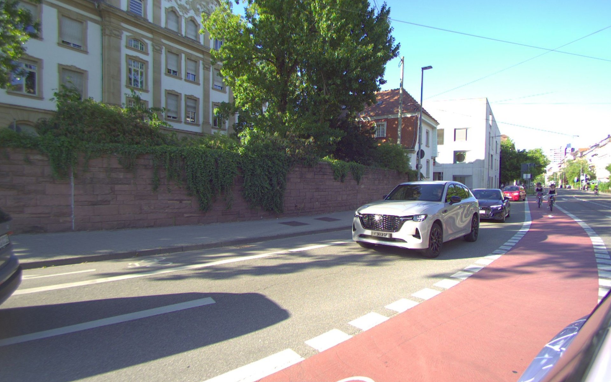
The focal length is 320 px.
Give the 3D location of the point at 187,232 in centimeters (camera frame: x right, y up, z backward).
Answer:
(-340, -116, -907)

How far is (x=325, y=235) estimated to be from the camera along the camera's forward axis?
9867 mm

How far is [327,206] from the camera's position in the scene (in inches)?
608

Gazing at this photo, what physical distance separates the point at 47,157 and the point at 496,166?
66.8 m

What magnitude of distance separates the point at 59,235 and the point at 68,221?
83 cm

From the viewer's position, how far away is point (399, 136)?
27.4 metres

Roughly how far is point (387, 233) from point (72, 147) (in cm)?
871

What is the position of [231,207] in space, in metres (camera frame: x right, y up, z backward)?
(-2.69, -0.59, -11.50)

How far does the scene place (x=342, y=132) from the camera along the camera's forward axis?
18.5m

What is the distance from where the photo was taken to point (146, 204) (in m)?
9.87

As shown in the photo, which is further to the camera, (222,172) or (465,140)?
(465,140)

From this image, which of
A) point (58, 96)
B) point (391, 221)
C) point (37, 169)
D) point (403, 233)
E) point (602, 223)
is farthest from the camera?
point (602, 223)

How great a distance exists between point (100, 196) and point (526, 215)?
17.9 metres

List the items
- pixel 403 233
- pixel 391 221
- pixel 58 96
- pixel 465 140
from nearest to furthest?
pixel 403 233 < pixel 391 221 < pixel 58 96 < pixel 465 140

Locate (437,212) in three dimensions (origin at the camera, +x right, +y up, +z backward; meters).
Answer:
(2.88, -0.44, -6.93)

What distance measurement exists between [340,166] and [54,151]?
11.3m

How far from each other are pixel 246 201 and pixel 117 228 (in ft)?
14.2

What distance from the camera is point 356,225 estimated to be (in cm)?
771

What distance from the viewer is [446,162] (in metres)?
49.1

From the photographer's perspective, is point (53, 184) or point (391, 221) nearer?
point (391, 221)

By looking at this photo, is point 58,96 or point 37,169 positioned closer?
point 37,169

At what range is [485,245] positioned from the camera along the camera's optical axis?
8.09 m

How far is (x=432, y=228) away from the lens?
6711 mm
